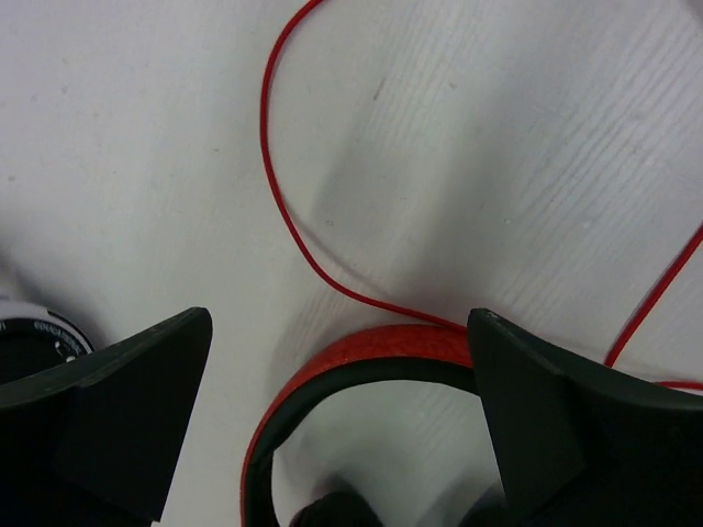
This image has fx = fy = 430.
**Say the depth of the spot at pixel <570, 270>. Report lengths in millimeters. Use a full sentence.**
The range from the camera to the spot at pixel <570, 270> is 179 millimeters.

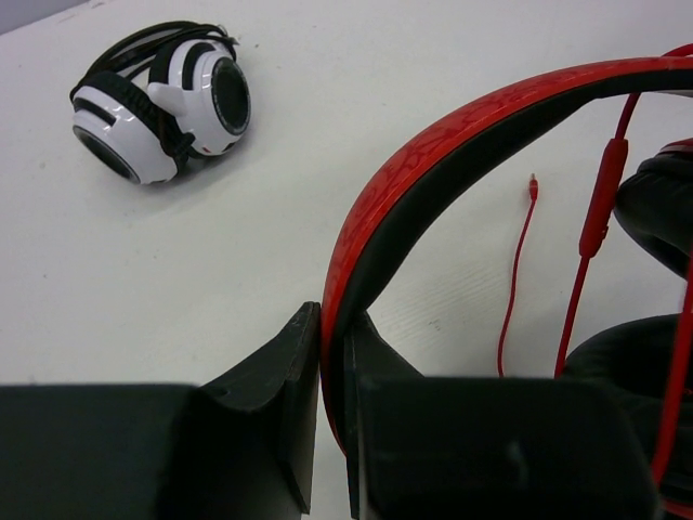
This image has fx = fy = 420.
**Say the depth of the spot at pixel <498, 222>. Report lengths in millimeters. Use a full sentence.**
The range from the camera to the spot at pixel <498, 222> is 360 millimeters.

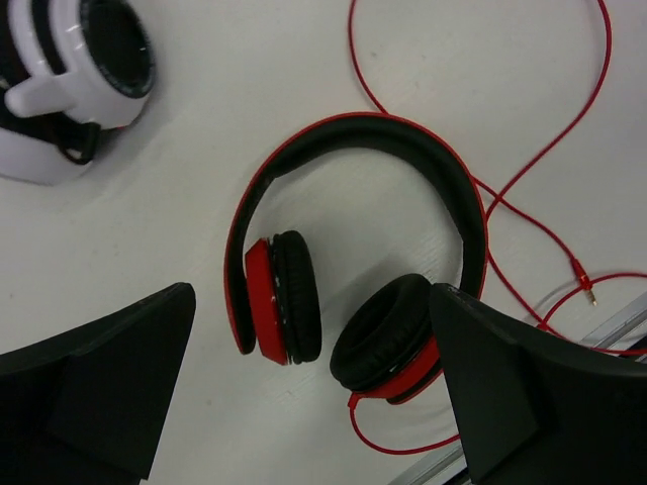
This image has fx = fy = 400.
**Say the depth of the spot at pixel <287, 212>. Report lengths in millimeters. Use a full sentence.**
The range from the camera to the spot at pixel <287, 212> is 303 millimeters.

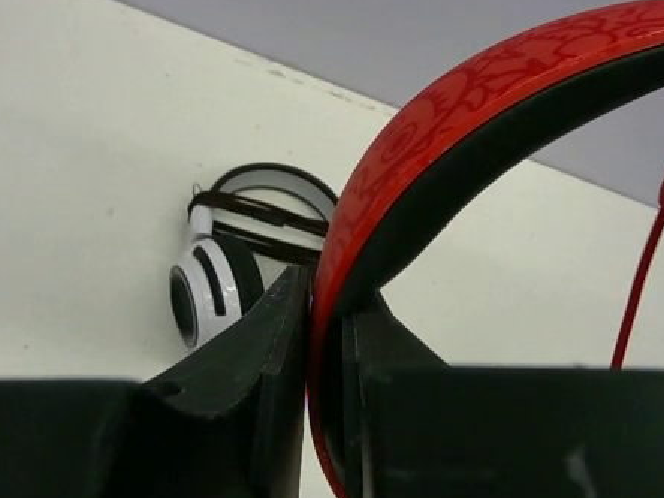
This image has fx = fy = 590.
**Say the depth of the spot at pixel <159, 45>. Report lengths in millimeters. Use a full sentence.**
The range from the camera to the spot at pixel <159, 45> is 610 millimeters.

